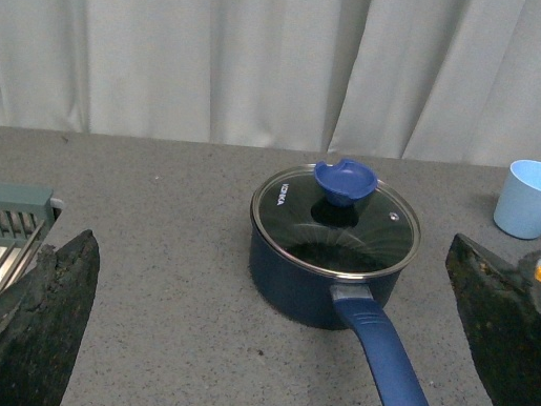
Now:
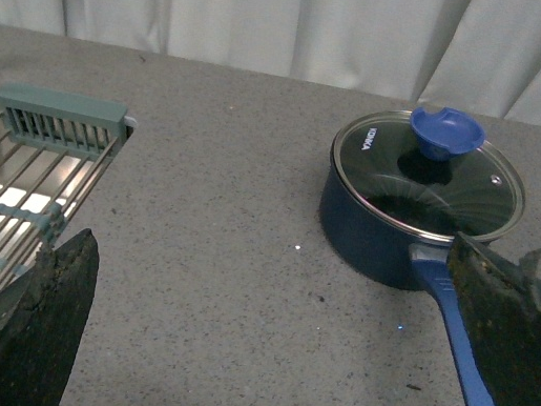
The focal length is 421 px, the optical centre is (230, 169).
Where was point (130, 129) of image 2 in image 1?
[58, 211]
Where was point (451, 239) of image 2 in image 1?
[363, 276]
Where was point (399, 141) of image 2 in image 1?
[310, 192]
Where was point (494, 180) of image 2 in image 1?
[392, 217]
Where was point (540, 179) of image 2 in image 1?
[438, 208]
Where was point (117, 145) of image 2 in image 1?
[44, 229]
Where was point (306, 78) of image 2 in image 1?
[225, 141]
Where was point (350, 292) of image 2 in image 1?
[286, 341]
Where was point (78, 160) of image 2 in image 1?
[4, 249]
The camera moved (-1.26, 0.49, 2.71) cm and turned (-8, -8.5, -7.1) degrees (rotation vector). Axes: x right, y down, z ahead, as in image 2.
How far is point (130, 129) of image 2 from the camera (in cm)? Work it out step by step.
Match in image 1: (58, 211)
Lens distortion: small
Without the rotation = (58, 211) rotated by (8, 8.5, 7.1) degrees = (127, 135)
Disparity in y = 135 - 129 = 6 px, too small to triangulate
Estimated depth ≈ 58.6 cm
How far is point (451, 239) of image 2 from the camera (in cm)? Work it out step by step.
Match in image 1: (363, 276)
Lens distortion: small
Without the rotation = (363, 276) rotated by (8, 8.5, 7.1) degrees = (419, 239)
Disparity in x = 419 - 451 = -32 px
Pixels from centre = 419 - 230 = 189 px
Depth = (focal length · move right - pixels from centre · move ahead) / disparity = (421 · (-1.26) - 189 · 2.71) / (-32) = (-530.46 - 512.19) / (-32) = -1042.65 / (-32) = 32.6 cm
